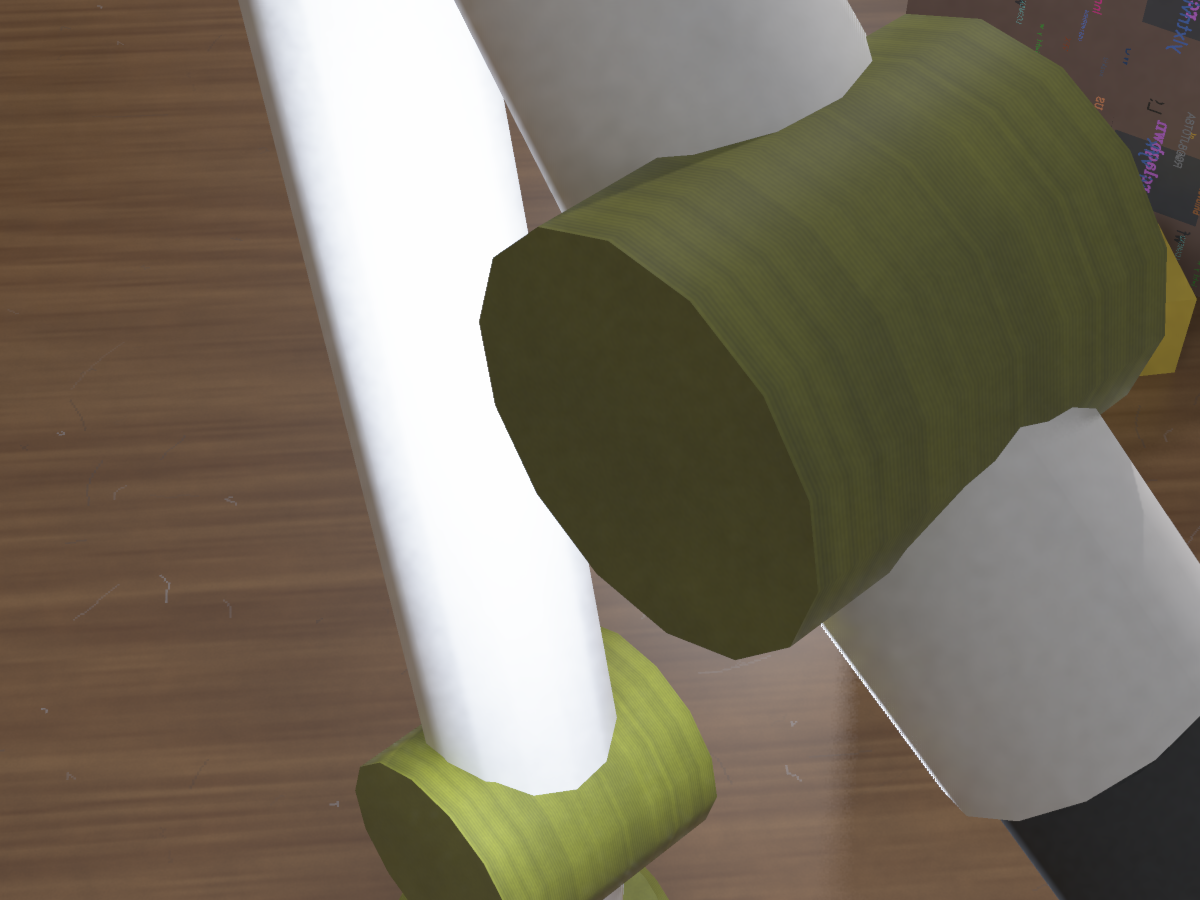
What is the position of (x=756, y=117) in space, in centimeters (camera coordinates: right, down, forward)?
(2.0, -4.3, 29.7)

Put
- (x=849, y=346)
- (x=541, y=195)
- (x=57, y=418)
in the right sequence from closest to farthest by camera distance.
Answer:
(x=849, y=346), (x=57, y=418), (x=541, y=195)

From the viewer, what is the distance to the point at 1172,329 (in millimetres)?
848

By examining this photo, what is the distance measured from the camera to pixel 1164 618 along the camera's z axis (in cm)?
31.1

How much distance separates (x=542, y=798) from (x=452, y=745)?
0.086 feet

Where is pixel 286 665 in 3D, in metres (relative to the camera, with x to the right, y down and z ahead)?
(-0.104, 0.072, 0.759)

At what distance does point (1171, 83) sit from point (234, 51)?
397mm

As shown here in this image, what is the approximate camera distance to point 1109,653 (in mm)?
307

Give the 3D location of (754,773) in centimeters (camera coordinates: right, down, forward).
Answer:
(5.0, 10.4, 73.5)

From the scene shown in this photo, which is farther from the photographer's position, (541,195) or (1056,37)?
(541,195)

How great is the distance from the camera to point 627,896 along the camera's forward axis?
0.662 meters

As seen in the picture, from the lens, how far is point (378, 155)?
0.458 metres

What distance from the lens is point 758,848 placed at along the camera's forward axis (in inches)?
28.18

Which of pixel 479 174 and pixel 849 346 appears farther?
pixel 479 174

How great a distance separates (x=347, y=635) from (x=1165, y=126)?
1.173 ft

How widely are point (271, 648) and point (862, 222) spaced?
50.9 cm

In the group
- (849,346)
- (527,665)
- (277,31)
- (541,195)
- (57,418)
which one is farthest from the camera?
(541,195)

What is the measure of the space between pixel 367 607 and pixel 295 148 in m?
0.334

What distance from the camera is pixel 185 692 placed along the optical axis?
2.462ft

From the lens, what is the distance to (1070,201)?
298 mm

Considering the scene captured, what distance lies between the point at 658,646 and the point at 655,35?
19.04 inches

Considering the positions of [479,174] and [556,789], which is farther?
[556,789]

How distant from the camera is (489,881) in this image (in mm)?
557
